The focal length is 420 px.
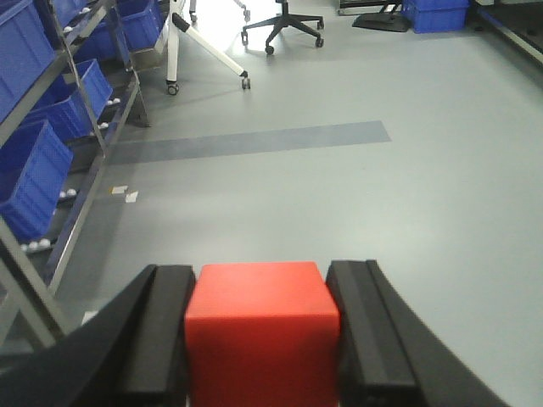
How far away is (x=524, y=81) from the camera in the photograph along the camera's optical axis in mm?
2276

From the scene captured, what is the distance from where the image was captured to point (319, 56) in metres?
2.75

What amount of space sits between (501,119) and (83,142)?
1867 millimetres

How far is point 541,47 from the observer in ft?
7.44

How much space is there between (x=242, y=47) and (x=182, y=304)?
10.011ft

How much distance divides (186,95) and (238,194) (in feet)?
3.25

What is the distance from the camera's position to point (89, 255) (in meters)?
1.51

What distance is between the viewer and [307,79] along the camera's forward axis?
2502mm

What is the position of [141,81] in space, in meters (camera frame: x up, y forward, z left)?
(0.649, 2.642, 0.760)

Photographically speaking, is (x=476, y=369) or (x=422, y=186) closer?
(x=476, y=369)

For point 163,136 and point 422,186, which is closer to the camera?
point 422,186

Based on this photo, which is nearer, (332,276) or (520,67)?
(332,276)

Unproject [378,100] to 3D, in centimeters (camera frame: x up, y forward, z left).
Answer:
(45.0, 223.5, -62.1)

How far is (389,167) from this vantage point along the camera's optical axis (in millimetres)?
1785

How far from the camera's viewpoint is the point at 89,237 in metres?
1.58

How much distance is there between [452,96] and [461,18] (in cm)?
101.5

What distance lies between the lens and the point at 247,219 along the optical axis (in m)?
1.60

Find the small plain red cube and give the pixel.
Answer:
(261, 335)
